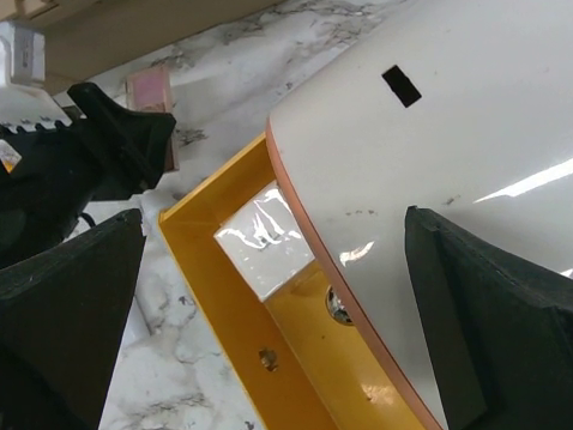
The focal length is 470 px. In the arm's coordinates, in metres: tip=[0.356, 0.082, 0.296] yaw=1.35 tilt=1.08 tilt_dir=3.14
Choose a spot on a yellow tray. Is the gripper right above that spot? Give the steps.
Yellow tray: pixel (315, 383)
Going straight down, the gripper lands at: (308, 222)
Error right in the image ≈ -0.056 m
Error up in the image ≈ -0.105 m
Image right, in the arm's axes = (cos(yaw), sin(yaw)) = (cos(1.35), sin(1.35)) = (0.219, 0.976)
Image up, in the arm's axes = (-sin(yaw), cos(yaw)) = (-0.976, 0.219)
Move = error right · image right + error up · image up = -0.056 · (0.219, 0.976) + (-0.105) · (-0.976, 0.219) = (0.090, -0.078) m
Goal = tip + move = (0.356, 0.082) + (0.090, -0.078) = (0.446, 0.004) m
Length of the move = √(0.090² + (-0.078)²) = 0.119 m
Lined up (within 0.02 m)? 0.119 ≥ 0.02, so no
